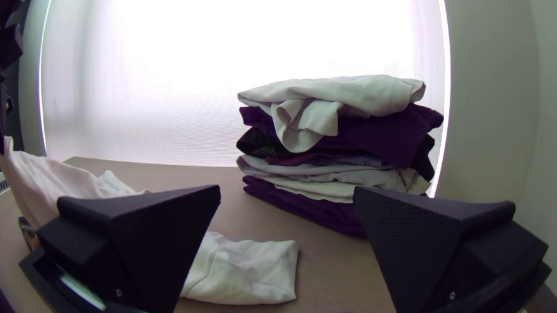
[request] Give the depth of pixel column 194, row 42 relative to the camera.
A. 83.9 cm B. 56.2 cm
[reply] B. 56.2 cm
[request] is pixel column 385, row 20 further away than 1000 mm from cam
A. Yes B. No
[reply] B. No
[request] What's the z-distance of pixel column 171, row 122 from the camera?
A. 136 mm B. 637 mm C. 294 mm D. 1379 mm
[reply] B. 637 mm
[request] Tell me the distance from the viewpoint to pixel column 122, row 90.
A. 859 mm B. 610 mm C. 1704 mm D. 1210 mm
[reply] B. 610 mm
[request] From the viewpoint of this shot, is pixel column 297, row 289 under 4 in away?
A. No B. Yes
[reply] A. No
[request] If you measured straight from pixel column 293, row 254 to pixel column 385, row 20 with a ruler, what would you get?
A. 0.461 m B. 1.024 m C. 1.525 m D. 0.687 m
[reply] D. 0.687 m
